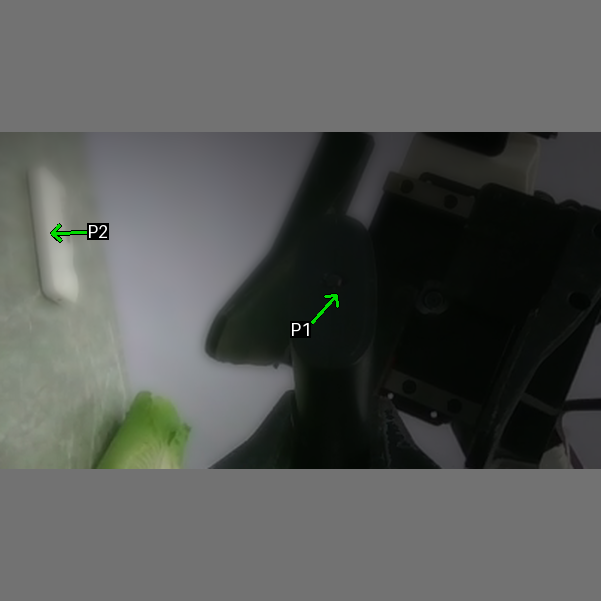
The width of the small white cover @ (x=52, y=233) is 0.035 meters.
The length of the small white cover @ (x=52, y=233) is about 0.136 meters.
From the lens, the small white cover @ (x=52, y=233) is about 0.551 meters away.
